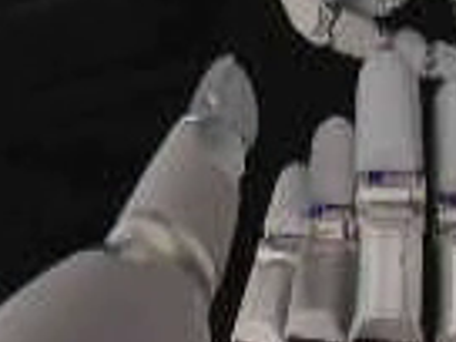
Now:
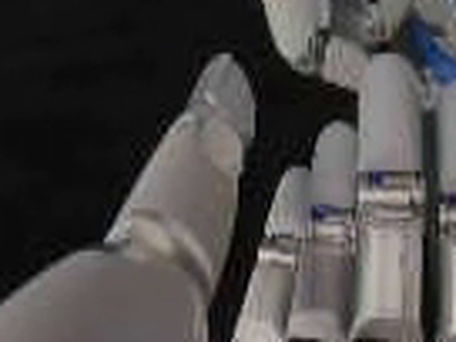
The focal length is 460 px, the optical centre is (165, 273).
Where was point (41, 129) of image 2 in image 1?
[112, 157]
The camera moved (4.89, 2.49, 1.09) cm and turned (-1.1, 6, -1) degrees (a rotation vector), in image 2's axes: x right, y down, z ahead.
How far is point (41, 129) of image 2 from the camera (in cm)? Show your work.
In image 1: (112, 157)
Lens distortion: too large to triangulate
Depth by eye ≈ 88.8 cm
